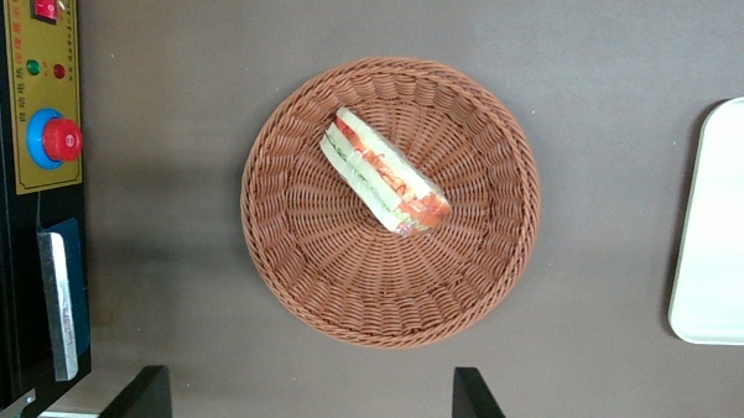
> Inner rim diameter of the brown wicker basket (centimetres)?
approx. 27.5cm
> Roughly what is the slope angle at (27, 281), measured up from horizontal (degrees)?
approx. 87°
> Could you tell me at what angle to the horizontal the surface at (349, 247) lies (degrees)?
approx. 1°
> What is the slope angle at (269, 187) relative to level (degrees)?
approx. 58°
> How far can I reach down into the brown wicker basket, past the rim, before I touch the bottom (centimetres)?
approx. 4.4cm
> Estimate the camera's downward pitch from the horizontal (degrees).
approx. 77°
